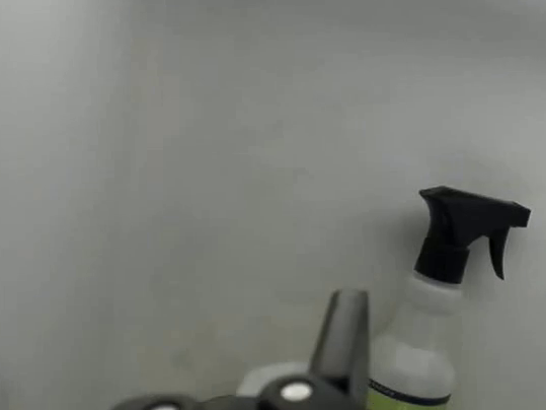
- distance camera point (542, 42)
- 48.3 cm
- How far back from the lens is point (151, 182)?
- 53.3 cm
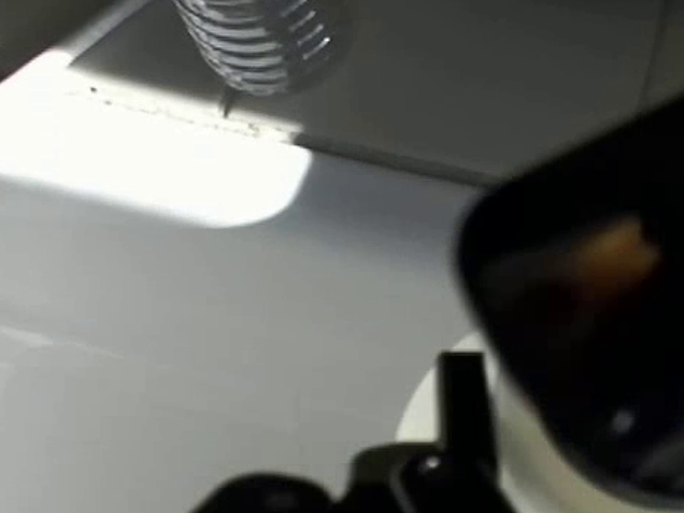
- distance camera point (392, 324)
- 43.7 cm
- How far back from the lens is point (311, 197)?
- 40.6 cm
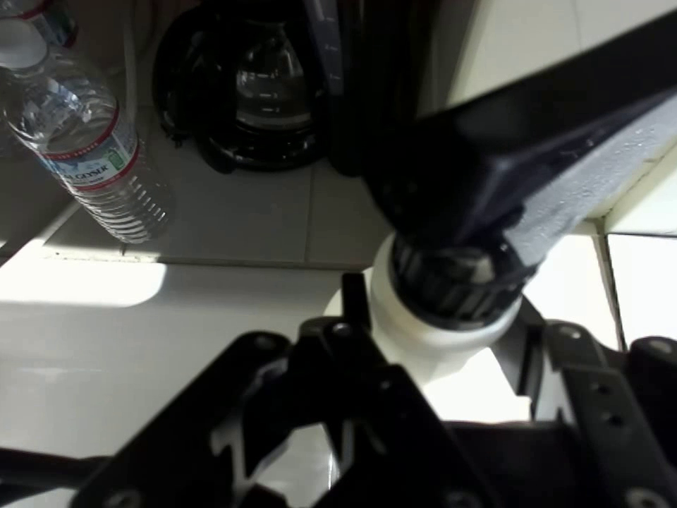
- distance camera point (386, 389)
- 9.6 cm
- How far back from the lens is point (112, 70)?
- 47.6 cm
